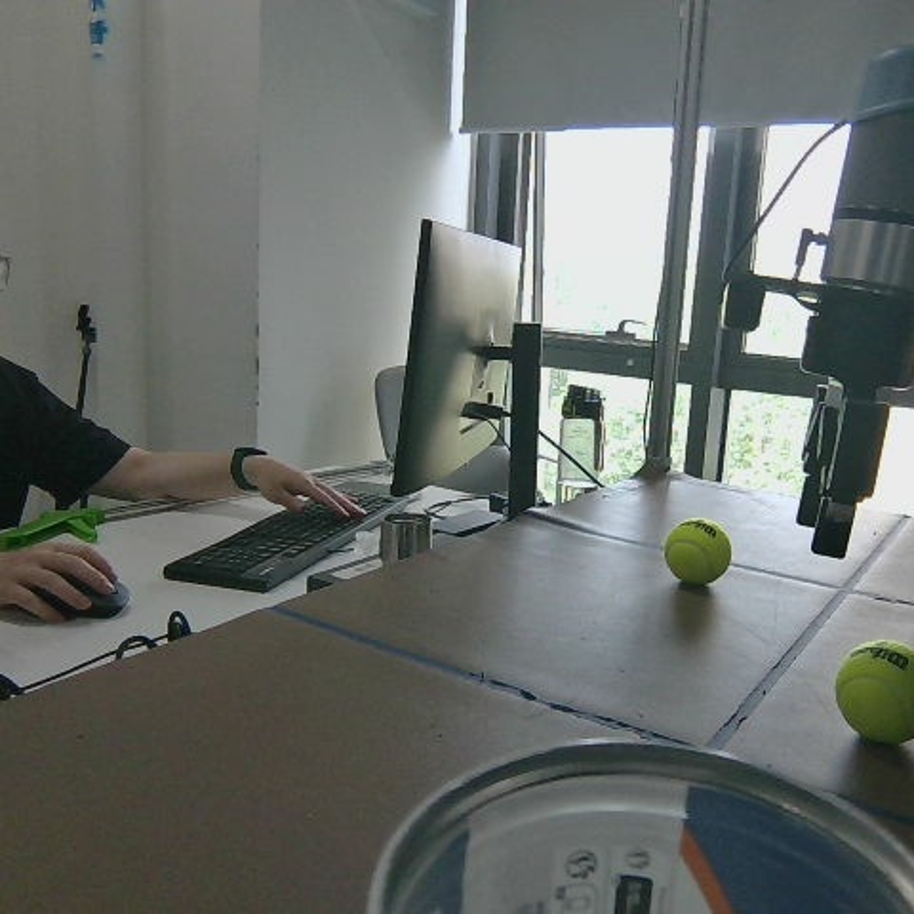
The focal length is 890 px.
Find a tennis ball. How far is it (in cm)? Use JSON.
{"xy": [886, 680], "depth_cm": 57.1}
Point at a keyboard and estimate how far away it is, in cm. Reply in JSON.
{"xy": [284, 543], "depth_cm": 119.6}
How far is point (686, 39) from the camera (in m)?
1.25
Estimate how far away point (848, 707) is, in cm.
59.0
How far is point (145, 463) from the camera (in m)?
1.45
